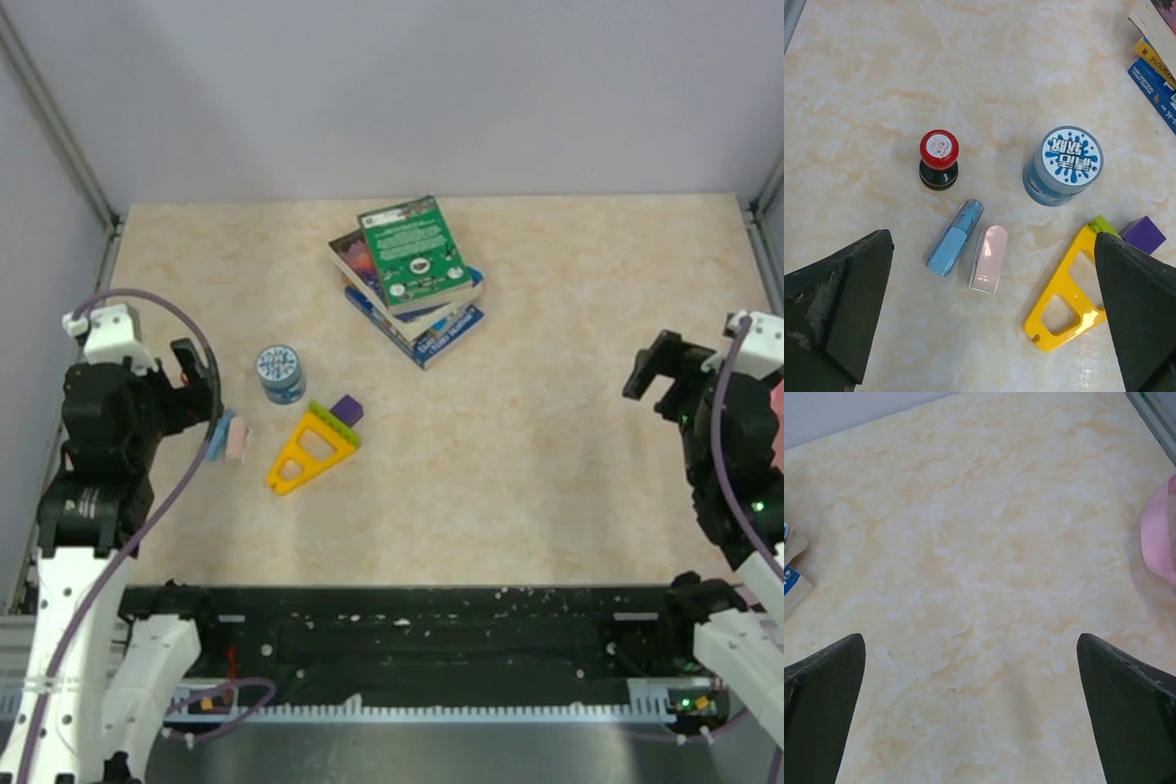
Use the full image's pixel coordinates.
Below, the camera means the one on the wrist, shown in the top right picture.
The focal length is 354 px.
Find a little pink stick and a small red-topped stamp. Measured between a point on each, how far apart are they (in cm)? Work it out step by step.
Little pink stick: at (990, 260), depth ~ 33.1 cm
Small red-topped stamp: at (938, 159), depth ~ 31.2 cm
Gap in the image plane ~ 10.3 cm
Depth gap = 33.1 - 31.2 = 1.9 cm
Distance = sqrt(gap in the image plane**2 + depth gap**2) = sqrt(10.3**2 + 1.9**2) = 10.5 cm
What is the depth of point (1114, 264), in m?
0.123
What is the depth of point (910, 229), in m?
0.364
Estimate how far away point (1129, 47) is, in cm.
47.3
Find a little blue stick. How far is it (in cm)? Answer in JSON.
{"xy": [954, 239], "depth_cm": 35.2}
